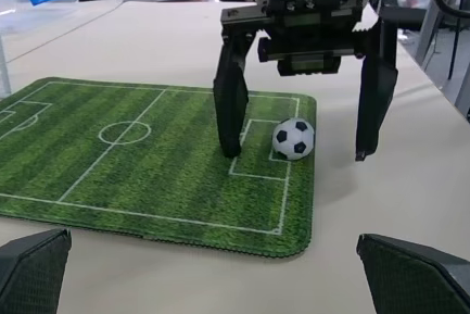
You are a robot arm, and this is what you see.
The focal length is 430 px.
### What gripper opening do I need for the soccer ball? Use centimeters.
Roughly 2.2cm

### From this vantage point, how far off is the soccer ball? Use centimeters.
Roughly 22.6cm

